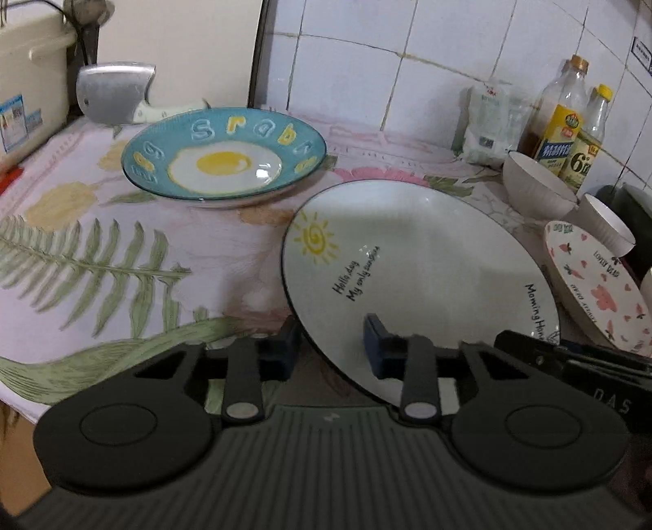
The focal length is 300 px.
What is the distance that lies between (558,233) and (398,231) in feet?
0.73

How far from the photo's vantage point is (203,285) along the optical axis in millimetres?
184

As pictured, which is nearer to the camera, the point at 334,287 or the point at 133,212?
the point at 334,287

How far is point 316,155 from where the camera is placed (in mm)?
283

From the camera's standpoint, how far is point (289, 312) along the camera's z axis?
183mm

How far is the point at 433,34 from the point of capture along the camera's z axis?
1.116 feet

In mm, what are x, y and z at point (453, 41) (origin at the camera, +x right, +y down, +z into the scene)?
(185, -314, 345)

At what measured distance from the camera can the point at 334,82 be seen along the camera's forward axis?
1.322 ft

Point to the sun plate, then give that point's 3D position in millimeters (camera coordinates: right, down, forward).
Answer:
[415, 265], at (66, 10, 225)

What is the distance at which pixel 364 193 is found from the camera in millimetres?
241

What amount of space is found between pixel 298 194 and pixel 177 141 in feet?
0.52

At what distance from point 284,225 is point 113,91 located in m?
0.36

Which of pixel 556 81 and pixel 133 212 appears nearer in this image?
pixel 133 212

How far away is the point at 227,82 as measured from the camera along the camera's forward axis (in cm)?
34.5

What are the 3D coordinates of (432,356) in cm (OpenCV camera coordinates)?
(3.1, 3.1, 8.5)

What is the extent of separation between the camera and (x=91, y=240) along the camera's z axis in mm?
188

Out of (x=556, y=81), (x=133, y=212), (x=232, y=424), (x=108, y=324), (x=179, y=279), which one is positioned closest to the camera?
(x=232, y=424)

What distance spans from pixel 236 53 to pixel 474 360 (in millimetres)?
414
